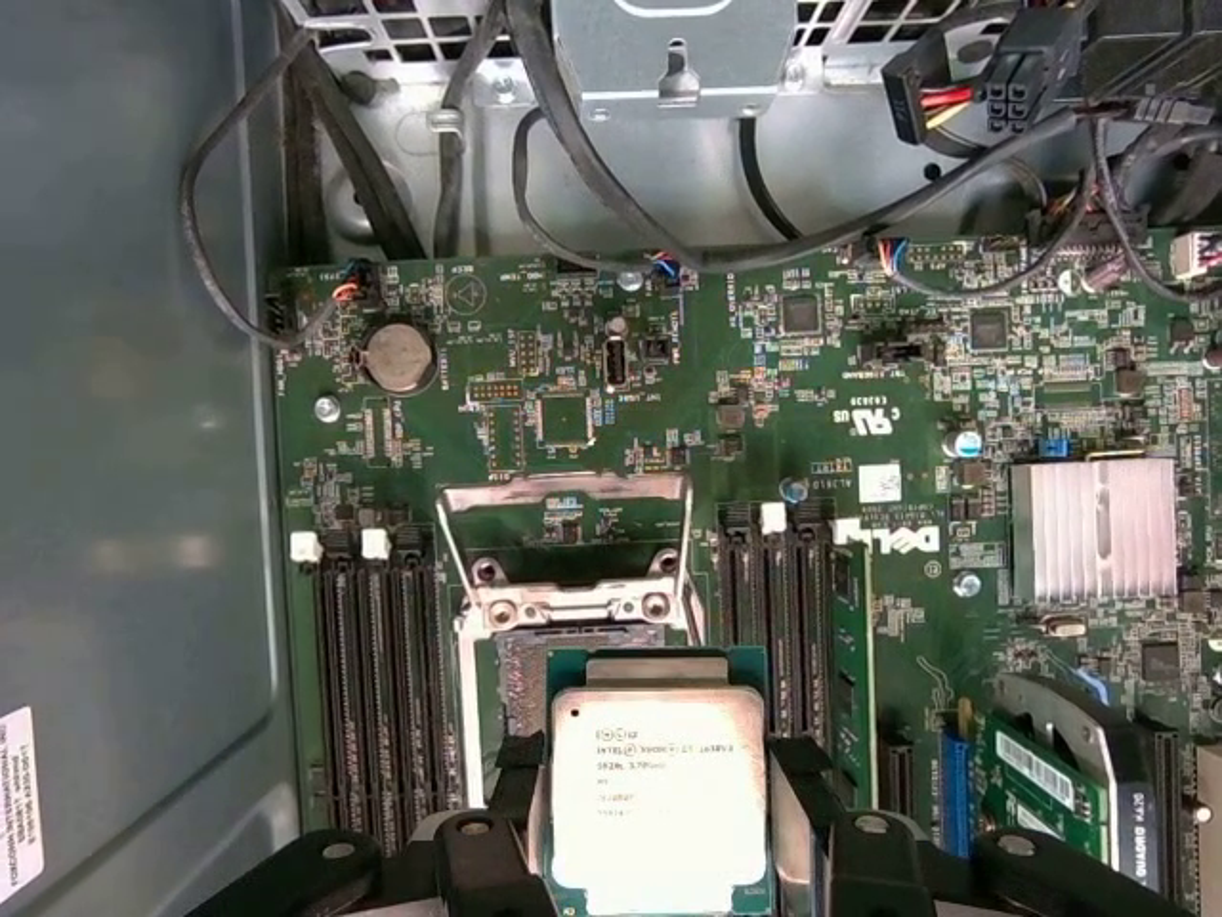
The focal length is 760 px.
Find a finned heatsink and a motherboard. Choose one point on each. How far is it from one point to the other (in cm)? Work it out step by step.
Finned heatsink: pixel (1093, 520), depth ≈ 22.2 cm
Motherboard: pixel (944, 501), depth ≈ 23.3 cm
Gap across the image ≈ 4.0 cm
Depth gap = 23.3 - 22.2 = 1.1 cm
Total distance = √(gap across the image² + depth gap²) = √(4.0² + 1.1²) = 4.1 cm
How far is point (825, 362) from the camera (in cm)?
23.2
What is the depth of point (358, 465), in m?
0.23
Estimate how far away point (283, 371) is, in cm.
23.1
